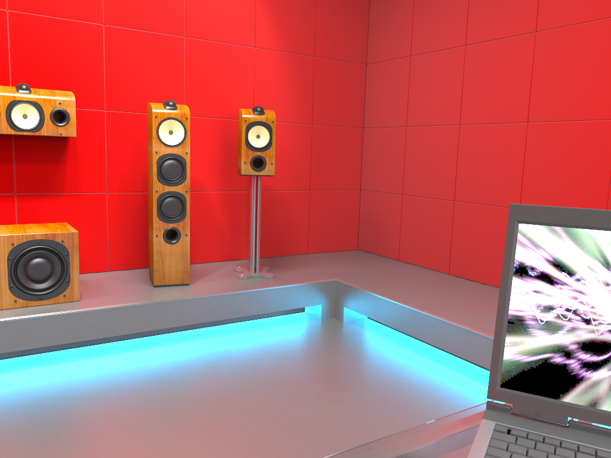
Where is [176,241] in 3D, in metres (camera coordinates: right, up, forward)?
(-0.73, -0.07, 3.01)

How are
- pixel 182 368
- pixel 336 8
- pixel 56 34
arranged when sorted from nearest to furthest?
pixel 182 368 → pixel 56 34 → pixel 336 8

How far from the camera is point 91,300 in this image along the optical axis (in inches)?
107

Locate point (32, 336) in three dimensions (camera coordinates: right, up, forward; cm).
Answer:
(-125, -49, 243)

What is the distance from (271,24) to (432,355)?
247 centimetres

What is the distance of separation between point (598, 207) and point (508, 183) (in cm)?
56

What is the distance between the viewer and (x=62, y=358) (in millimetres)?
2596

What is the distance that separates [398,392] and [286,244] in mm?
1891

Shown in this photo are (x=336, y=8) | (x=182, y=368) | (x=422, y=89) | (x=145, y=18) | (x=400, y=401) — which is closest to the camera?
(x=400, y=401)

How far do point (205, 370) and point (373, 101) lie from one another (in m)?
2.57

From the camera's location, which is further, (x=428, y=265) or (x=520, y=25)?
(x=428, y=265)

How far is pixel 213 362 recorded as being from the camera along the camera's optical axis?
2.61 meters

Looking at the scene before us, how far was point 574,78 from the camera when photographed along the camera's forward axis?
2793 mm

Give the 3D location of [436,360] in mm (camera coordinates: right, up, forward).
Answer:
(674, -677, 2724)

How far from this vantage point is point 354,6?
4078 mm

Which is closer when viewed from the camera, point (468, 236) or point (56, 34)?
point (56, 34)

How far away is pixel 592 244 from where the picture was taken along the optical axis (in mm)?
667

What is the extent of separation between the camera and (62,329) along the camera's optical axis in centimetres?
250

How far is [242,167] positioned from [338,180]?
122 centimetres

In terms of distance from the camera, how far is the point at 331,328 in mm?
3163

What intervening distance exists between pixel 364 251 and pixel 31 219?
2.44m

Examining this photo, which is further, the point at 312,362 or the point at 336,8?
the point at 336,8

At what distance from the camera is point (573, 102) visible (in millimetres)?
2807
